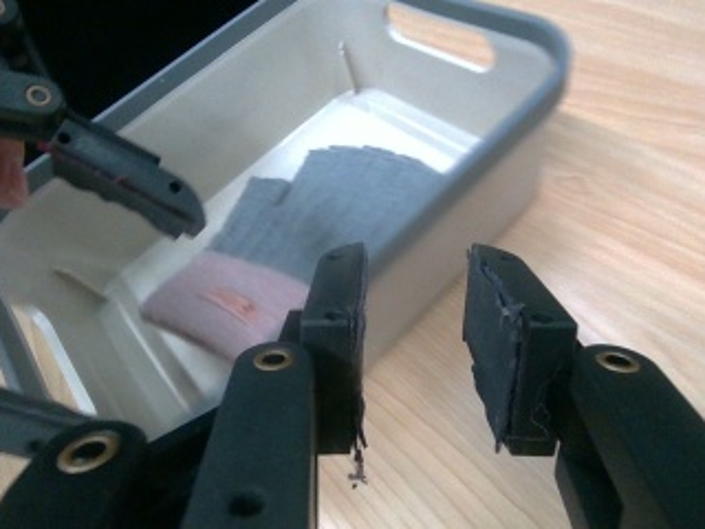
distance from camera to the bin at column 499, row 144?
Answer: 7.4 in
Is the distance from the camera to the spot at column 265, row 148 greater than the distance to the spot at column 582, row 501? (Y/N)
Answer: Y
Relative to the camera, is the spot at column 58, row 327 farther off than the spot at column 305, row 133? (Y/N)
Answer: N
Which one is more distant from the lens: the spot at column 375, row 234 or the spot at column 120, row 272?
Answer: the spot at column 120, row 272
Give me the depth of the spot at column 578, row 195.
Answer: 10.4 in
